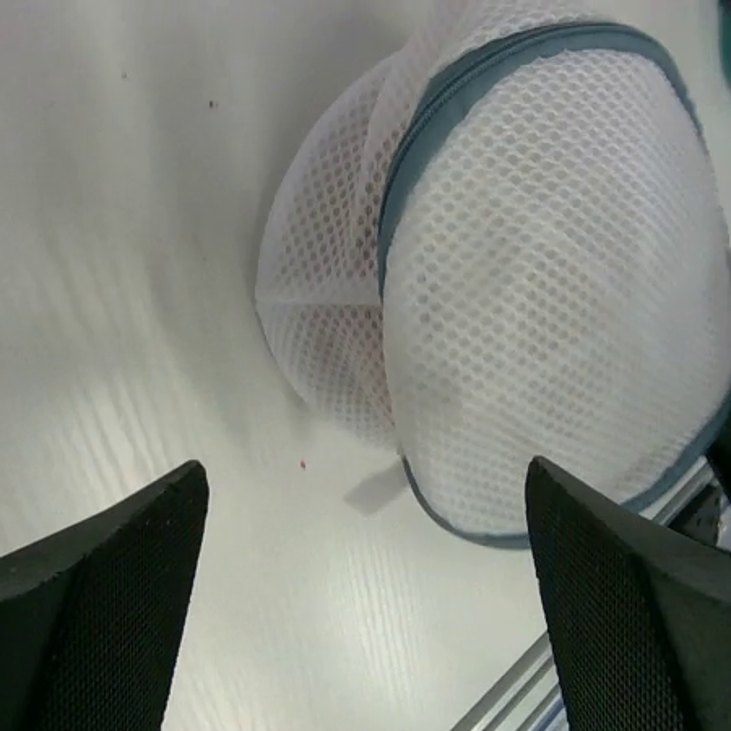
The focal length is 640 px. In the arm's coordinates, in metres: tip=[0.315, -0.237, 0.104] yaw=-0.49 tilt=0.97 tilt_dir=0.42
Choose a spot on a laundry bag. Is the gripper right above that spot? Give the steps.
Laundry bag: pixel (497, 268)
Where the gripper would land: (180, 413)
Offset right in the image ≈ 0.043 m
Offset up in the image ≈ 0.047 m
Image right, in the arm's axes = (cos(yaw), sin(yaw)) = (cos(-0.49), sin(-0.49)) = (0.882, -0.471)
Image up, in the arm's axes = (-sin(yaw), cos(yaw)) = (0.471, 0.882)
Move = offset right × image right + offset up × image up = 0.043 × (0.882, -0.471) + 0.047 × (0.471, 0.882) = (0.060, 0.021) m
New position = tip + move = (0.315, -0.237) + (0.060, 0.021) = (0.375, -0.216) m
Length of the move = √(0.060² + 0.021²) = 0.064 m
Lined up (within 0.02 m)? 0.064 ≥ 0.02, so no
